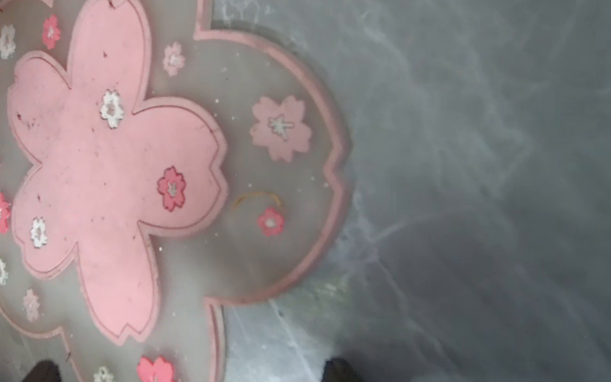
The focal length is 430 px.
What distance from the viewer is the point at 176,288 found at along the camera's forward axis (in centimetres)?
12.0

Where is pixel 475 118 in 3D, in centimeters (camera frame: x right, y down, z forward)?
(3.0, -1.3, 9.0)

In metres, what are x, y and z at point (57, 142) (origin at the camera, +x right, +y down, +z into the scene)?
(-0.085, -0.015, 0.133)

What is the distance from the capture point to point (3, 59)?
14.2 cm

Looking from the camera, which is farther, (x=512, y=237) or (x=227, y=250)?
(x=227, y=250)

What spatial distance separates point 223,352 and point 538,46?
93mm

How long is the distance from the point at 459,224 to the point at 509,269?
1.0cm

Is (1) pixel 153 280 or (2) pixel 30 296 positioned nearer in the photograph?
(1) pixel 153 280

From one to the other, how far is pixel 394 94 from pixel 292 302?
0.050 m

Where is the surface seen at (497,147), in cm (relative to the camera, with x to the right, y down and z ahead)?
(3.3, -0.8, 9.0)

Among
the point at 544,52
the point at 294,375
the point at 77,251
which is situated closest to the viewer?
the point at 544,52

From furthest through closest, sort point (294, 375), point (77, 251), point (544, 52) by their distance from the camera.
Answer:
point (77, 251)
point (294, 375)
point (544, 52)

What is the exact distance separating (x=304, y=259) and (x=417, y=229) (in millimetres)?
25

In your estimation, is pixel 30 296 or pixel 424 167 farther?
pixel 30 296

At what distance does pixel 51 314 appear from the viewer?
14.4 cm

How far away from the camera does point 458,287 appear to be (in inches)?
3.76

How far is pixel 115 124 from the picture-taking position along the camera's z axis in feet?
0.401

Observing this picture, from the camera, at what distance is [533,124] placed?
0.087m

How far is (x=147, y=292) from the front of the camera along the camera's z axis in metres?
0.125

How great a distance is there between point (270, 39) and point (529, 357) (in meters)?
0.076

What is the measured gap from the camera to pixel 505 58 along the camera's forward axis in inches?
3.43

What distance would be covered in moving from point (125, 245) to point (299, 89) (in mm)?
69

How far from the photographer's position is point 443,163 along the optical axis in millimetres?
93
